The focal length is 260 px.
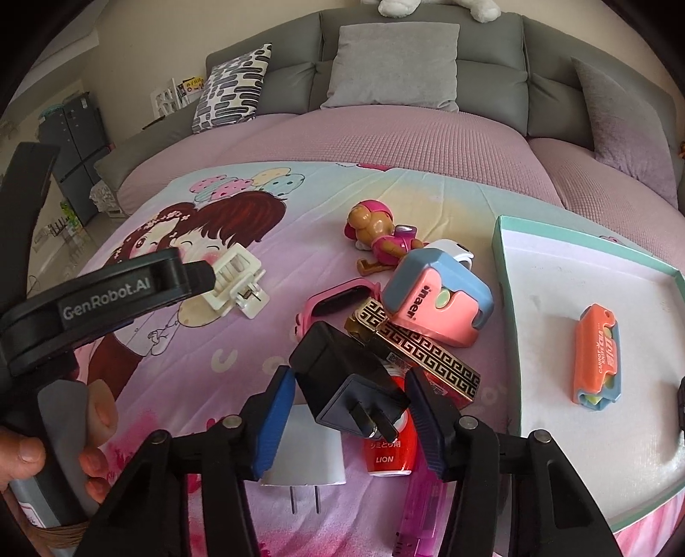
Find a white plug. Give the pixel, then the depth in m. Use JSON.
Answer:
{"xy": [306, 458], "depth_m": 0.105}

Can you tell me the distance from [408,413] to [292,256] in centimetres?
15.4

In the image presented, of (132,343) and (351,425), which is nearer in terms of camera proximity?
(351,425)

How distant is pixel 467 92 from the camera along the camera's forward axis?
53.5cm

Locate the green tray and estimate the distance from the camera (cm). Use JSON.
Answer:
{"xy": [510, 343], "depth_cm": 13.1}

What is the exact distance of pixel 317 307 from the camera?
0.17 metres

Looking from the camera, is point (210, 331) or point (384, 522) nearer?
point (384, 522)

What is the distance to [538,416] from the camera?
111 mm

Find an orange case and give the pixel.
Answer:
(597,355)

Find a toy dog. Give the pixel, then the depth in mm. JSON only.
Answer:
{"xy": [377, 235], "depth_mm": 192}

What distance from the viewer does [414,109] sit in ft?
1.75

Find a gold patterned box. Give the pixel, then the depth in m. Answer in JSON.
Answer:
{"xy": [421, 351], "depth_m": 0.130}

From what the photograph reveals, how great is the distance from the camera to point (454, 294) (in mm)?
123

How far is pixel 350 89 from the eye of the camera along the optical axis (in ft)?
1.88

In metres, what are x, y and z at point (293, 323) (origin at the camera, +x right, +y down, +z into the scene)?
(-0.037, 0.014, 0.179)

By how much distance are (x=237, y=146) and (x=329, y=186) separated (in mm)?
421

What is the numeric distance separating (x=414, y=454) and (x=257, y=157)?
0.53m

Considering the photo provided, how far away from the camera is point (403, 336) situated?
134 millimetres

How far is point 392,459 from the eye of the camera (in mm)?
105

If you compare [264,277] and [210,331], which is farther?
[264,277]

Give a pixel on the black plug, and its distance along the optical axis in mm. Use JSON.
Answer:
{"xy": [342, 385], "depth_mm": 96}

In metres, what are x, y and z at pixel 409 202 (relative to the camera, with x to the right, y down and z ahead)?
(0.062, -0.100, 0.246)
